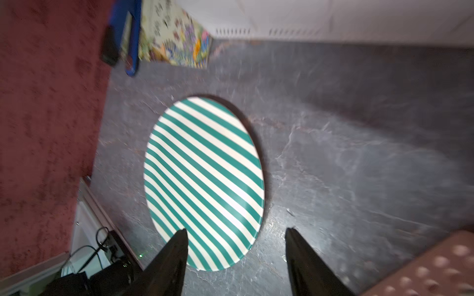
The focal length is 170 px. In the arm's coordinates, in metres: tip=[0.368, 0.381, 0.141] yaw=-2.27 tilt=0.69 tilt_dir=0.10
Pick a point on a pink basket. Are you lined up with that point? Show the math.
Pink basket: pixel (423, 269)
Where the gripper would land, going straight down: (288, 189)
Offset right in the picture: about 0.111 m
Offset up in the picture: about -0.044 m
Picture right, in the arm's axes = (cos(yaw), sin(yaw)) = (cos(-2.27), sin(-2.27)) = (-0.644, -0.765)
Picture up, in the arm's axes = (-sin(yaw), cos(yaw)) = (0.765, -0.644)
Move = offset right * picture right + offset up * picture up = 0.111 * (-0.644, -0.765) + (-0.044) * (0.765, -0.644) = (-0.105, -0.057) m
Goal = tip + move = (0.368, 0.381) + (-0.105, -0.057) = (0.263, 0.324) m
Length of the move = sqrt((-0.105)^2 + (-0.057)^2) = 0.119 m
Lined up (within 0.02 m)? 0.119 >= 0.02, so no
